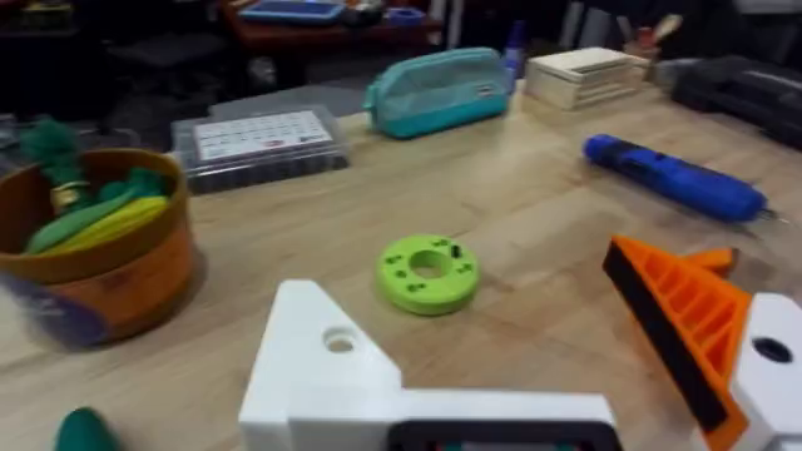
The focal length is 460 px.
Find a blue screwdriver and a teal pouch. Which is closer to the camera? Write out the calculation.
Blue screwdriver: at (678, 176), depth ~ 52.2 cm
Teal pouch: at (437, 92), depth ~ 64.9 cm
Comparison: 52.2 < 64.9
Closer to the camera: blue screwdriver
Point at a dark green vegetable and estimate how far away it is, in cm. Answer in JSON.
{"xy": [82, 430], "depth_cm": 26.4}
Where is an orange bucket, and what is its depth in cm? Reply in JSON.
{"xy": [113, 288], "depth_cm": 31.2}
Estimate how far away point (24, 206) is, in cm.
35.3
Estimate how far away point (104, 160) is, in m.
0.383
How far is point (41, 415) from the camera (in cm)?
29.9
